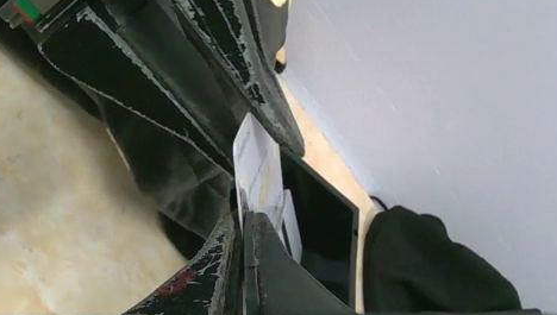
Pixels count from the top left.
Q: Which is further off, the spot at pixel column 499, row 306 or the spot at pixel column 64, row 60?
A: The more distant is the spot at pixel column 499, row 306.
Q: depth of the spot at pixel column 196, row 12
Report lengths in centimeters.
A: The camera is 14.9 cm from the spot at pixel column 196, row 12.
Q: distance from the spot at pixel column 450, row 297 to the spot at pixel column 499, row 306? Report lengths in centimeters.
A: It's about 6.3 cm.
Q: Guess how far the spot at pixel column 450, row 297 is from the lens. Report lengths in centimeters.
A: About 63.2 cm.
Q: If I'm looking through this camera, how far away is the spot at pixel column 163, row 165? Report lengths in centimeters.
A: Close to 36.4 cm.
Q: distance from camera to the spot at pixel column 432, row 99? Report lengths in centimeters.
A: Roughly 66.1 cm from the viewpoint.
Q: Find the depth of the spot at pixel column 336, row 42. Report lengths in centimeters.
A: The spot at pixel column 336, row 42 sits about 67.8 cm away.
